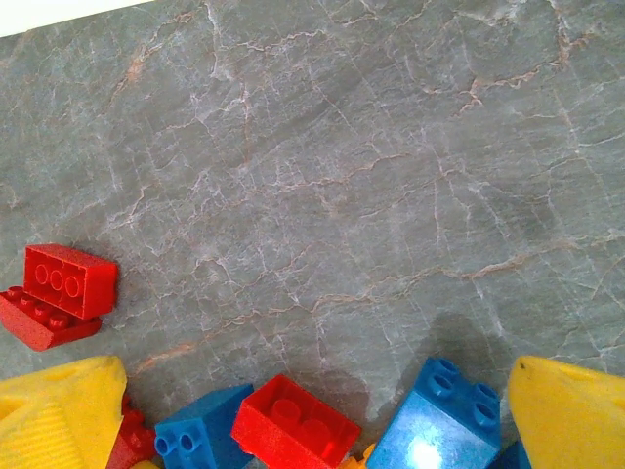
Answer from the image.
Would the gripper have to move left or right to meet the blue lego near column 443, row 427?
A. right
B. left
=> A
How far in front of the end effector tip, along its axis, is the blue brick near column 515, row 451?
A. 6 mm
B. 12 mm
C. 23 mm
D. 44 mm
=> C
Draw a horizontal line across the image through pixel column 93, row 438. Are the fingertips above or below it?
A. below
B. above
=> B
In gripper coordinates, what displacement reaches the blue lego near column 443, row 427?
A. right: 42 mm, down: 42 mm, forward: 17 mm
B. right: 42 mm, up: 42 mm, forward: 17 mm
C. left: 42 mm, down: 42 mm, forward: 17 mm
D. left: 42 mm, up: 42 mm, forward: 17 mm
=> A
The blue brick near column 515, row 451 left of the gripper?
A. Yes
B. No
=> B
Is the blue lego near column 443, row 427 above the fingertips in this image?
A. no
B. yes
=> A
